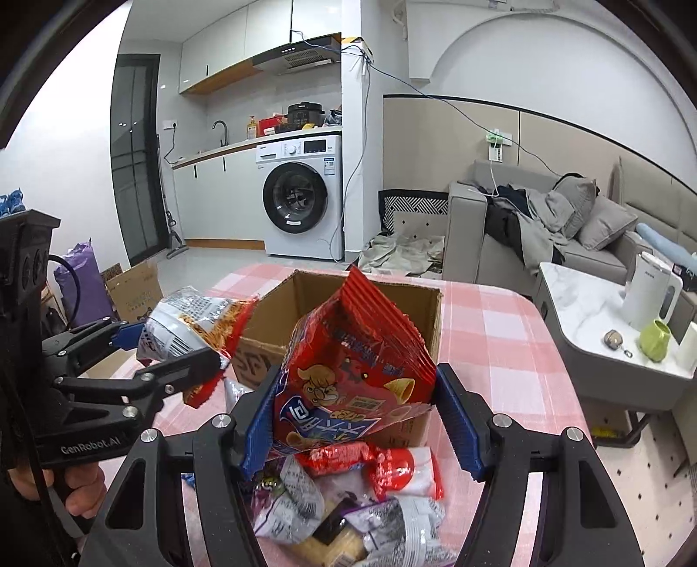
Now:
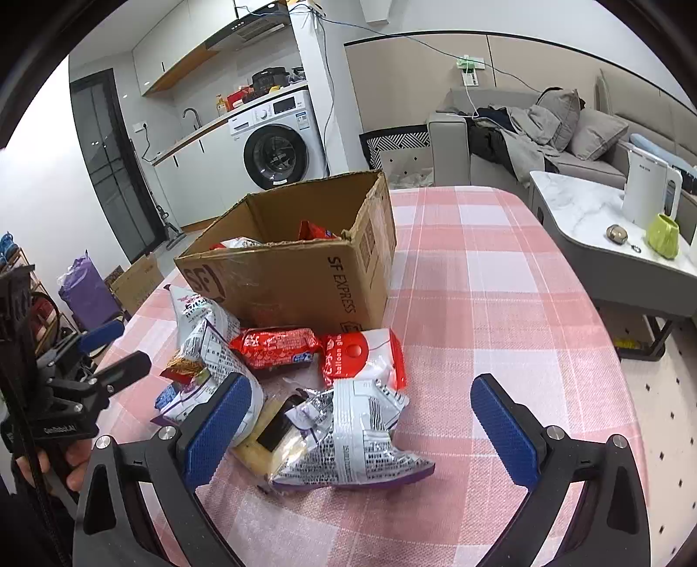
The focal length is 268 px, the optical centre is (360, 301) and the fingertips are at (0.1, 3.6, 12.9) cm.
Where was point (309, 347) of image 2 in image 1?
[364, 460]
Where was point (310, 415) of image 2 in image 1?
[374, 523]
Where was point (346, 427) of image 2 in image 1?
[415, 537]
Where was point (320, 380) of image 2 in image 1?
[364, 484]
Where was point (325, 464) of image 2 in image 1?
[394, 563]
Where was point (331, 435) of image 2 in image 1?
[404, 544]
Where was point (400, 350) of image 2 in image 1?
[437, 464]
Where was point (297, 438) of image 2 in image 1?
[353, 537]
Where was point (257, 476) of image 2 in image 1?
[313, 564]
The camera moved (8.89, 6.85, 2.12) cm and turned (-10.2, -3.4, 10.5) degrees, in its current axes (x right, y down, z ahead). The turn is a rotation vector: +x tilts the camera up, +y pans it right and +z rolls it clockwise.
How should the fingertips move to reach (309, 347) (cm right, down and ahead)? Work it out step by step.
Match in image 1: (364, 460)
Lens distortion: large, but it mostly cancels out here
Without the rotation = (364, 460) rotated by (10.2, 3.4, -10.5) degrees = (402, 398)
Parallax in x = 402 - 309 = 93 px
Pixels from centre = 402 - 360 = 42 px
Depth = (focal length * move right - pixels from centre * move ahead) / parallax = (268 * 8.89 - 42 * 2.12) / 93 = (2382.52 - 89.04) / 93 = 2293.48 / 93 = 24.7 cm
Right of the camera = (x - centre x) * depth / focal length = (309 - 360) * 24.7 / 268 = -4.7 cm
Down from the camera = (y - centre y) * depth / focal length = (347 - 301) * 24.7 / 268 = 4.2 cm
Offset = (right, down, depth) - fingertips = (-4.7, 4.2, 24.7) - (0.1, 3.6, 12.9) = (-4.8, 0.6, 11.8) cm
Between the fingers? no
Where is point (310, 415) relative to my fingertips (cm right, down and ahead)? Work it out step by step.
Match in image 1: (374, 523)
Lens distortion: too large to triangulate
Depth ~ 17.6 cm
Right of the camera ~ -3.5 cm
Down from the camera ~ 8.1 cm
Offset = (right, down, depth) - fingertips = (-3.5, 8.1, 17.6) - (0.1, 3.6, 12.9) = (-3.6, 4.5, 4.7) cm
Between the fingers? no
